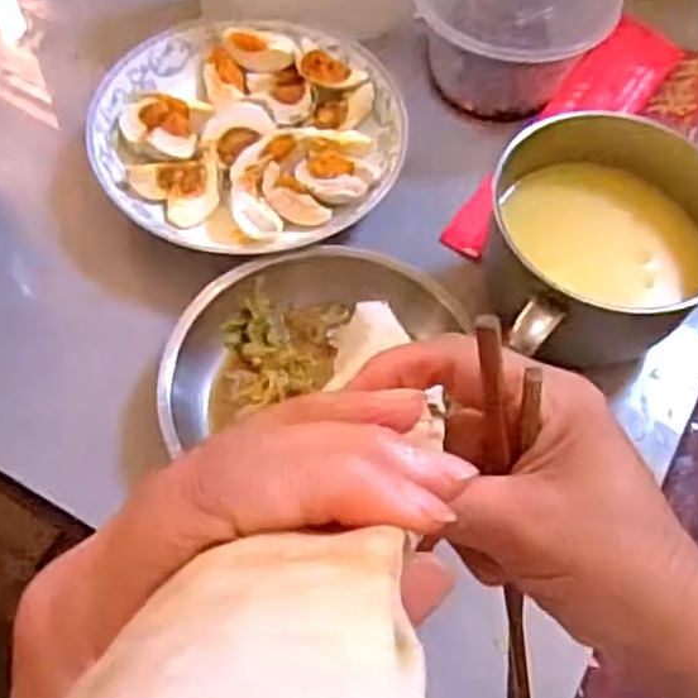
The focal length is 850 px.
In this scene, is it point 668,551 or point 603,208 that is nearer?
point 668,551

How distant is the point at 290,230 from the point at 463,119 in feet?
0.596

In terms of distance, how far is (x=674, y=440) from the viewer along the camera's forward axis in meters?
0.519

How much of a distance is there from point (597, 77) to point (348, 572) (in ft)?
1.937

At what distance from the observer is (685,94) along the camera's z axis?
0.647 m

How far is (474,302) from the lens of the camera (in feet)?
1.811

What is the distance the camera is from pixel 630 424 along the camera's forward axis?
533 millimetres

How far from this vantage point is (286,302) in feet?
1.776

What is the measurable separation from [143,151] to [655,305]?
0.352 m

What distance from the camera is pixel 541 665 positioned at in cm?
44.4

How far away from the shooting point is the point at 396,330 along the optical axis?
0.358 m

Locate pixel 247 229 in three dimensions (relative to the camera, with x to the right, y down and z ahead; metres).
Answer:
(-0.067, -0.079, 0.560)

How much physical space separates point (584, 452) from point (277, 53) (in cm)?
44.5

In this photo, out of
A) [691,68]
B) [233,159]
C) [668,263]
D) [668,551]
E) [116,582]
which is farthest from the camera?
[691,68]

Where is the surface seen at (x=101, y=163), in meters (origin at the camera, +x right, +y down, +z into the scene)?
(-0.164, -0.123, 0.561)

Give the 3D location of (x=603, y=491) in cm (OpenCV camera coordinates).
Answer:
(8.1, 4.5, 27.0)

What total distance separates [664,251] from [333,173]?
0.706 ft

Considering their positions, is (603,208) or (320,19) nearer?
(603,208)

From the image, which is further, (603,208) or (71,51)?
(71,51)

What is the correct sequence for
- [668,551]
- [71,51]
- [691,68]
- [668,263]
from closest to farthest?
[668,551], [668,263], [691,68], [71,51]

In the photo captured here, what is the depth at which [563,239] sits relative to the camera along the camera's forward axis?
1.693ft

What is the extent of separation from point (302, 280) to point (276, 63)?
184 millimetres

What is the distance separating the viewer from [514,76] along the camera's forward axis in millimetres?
623
